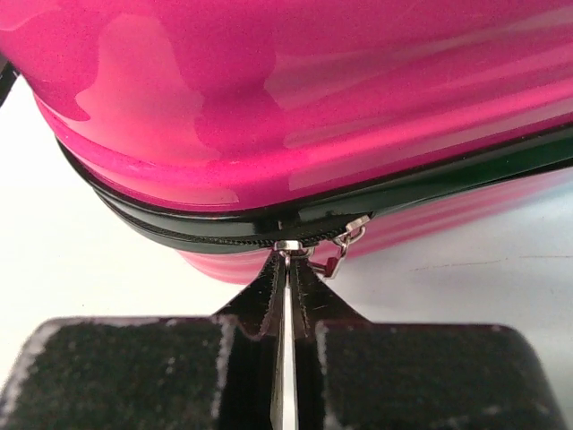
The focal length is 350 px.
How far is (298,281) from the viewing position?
0.106m

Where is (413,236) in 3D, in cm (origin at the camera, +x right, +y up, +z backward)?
(8.6, -1.4, -23.8)

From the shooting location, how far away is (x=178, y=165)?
93mm

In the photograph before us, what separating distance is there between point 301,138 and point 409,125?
3.0 centimetres

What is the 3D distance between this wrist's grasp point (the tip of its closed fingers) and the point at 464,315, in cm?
14.1

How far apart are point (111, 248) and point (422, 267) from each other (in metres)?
0.220

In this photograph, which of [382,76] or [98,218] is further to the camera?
[98,218]

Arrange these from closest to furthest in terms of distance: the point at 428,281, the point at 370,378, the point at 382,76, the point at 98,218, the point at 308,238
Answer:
the point at 370,378 → the point at 382,76 → the point at 308,238 → the point at 428,281 → the point at 98,218

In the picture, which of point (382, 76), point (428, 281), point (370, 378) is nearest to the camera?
point (370, 378)

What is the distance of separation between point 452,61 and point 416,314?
17.4 cm

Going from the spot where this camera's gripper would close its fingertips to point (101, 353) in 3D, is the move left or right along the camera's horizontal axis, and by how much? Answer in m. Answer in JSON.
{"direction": "left", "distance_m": 0.016}

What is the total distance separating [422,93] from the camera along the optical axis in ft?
0.295

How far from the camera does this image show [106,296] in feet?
0.790

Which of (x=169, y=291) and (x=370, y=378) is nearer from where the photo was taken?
(x=370, y=378)

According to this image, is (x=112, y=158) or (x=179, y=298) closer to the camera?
(x=112, y=158)

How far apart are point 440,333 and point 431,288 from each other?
0.213 m

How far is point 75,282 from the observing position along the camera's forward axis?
0.246 m

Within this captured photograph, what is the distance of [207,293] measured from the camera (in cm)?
23.9

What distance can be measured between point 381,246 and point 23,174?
28.8 centimetres

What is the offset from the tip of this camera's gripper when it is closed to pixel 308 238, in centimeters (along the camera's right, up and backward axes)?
(0.8, 0.9, 3.1)

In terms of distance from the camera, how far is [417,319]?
0.220 m

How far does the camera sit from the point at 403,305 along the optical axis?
22.5 centimetres

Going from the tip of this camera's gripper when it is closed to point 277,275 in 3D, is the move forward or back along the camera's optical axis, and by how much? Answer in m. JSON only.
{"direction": "back", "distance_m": 0.038}

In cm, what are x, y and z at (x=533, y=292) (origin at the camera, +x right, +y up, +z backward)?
(16.0, -4.9, -22.3)

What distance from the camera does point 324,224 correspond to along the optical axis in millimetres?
116

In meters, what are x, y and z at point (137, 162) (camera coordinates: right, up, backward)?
(-0.039, 0.014, -0.092)
